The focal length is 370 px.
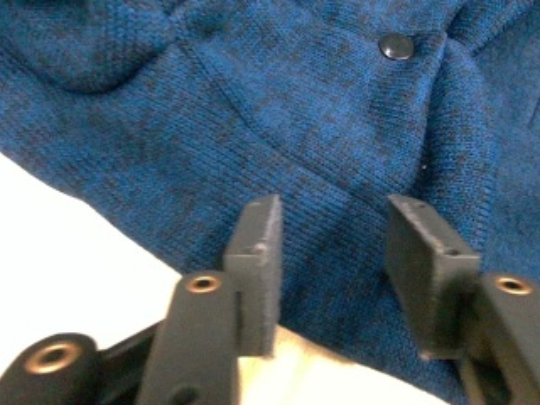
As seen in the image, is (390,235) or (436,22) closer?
(390,235)

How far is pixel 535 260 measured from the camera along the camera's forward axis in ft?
0.347

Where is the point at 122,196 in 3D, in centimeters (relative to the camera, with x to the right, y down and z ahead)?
(-3.9, -0.2, 10.1)

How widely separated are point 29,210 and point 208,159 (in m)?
0.063

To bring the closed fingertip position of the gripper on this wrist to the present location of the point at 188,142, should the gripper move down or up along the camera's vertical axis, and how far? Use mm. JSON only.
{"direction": "up", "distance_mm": 24}

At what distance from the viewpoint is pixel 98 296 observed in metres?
0.116

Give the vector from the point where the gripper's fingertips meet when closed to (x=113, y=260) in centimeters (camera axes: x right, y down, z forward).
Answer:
(-6.7, 1.0, 0.3)

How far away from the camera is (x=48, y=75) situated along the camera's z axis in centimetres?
10.6

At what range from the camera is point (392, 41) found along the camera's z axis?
0.403ft

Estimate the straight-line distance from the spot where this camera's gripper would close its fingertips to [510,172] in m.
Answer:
0.063

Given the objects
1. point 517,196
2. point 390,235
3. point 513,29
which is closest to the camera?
point 390,235

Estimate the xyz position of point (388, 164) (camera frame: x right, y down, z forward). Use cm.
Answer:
(3.3, -1.1, 10.0)

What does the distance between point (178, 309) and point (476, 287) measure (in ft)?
0.176

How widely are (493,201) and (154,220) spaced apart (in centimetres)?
10.2

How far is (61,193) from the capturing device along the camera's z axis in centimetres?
11.3

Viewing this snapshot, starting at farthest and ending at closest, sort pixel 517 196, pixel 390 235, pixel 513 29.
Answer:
pixel 513 29, pixel 517 196, pixel 390 235

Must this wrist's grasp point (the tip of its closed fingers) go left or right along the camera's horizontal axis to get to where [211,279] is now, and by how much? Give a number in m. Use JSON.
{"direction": "left", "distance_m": 0.030}

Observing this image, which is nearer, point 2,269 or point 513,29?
point 2,269

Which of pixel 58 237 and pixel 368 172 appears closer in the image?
pixel 368 172

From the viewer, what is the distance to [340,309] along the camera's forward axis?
96 mm

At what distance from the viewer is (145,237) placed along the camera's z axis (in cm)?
9.9

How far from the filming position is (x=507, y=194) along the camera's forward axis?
0.366ft

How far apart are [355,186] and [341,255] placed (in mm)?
19

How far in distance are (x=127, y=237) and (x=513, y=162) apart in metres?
0.124

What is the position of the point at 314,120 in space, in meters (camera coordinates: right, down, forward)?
(0.013, -0.023, 0.103)

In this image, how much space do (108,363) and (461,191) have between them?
0.091 m

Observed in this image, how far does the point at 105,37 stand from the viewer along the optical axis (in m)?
0.102
